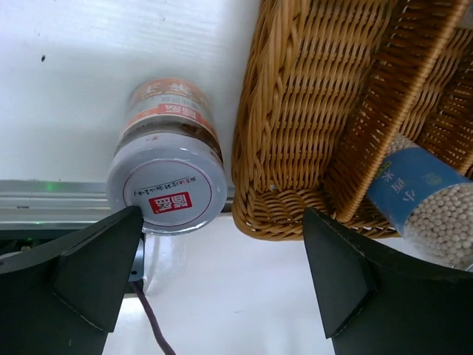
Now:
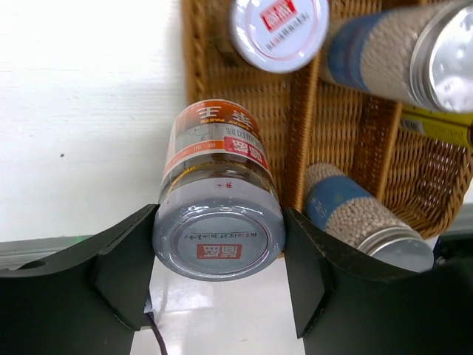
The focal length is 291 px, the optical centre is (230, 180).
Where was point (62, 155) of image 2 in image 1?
[43, 58]
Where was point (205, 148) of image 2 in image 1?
moved
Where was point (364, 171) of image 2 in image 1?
[434, 147]
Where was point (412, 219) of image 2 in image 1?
hidden
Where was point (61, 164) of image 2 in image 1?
[38, 72]
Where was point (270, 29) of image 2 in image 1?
out of view
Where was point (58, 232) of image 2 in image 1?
[26, 174]
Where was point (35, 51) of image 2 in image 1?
out of view
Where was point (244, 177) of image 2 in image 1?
moved
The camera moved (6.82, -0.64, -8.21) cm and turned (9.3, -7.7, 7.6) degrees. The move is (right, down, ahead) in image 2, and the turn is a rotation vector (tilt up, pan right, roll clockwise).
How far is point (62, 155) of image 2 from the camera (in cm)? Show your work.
In image 1: (43, 58)
Lens distortion: small
With the camera's turn undone = (43, 58) rotated by (-9.3, 7.7, -7.6) degrees = (91, 137)
Parallax in x = 91 - 62 = 29 px
Pixels from centre = 91 - 230 = -139 px
Depth = (focal length * move right - pixels from centre * move ahead) / parallax = (291 * 6.82 - (-139) * (-8.21)) / 29 = (1984.62 - 1141.19) / 29 = 843.43 / 29 = 29.1 cm
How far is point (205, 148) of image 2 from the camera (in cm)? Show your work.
In image 1: it moved, so can't triangulate
Depth ≈ 13.8 cm
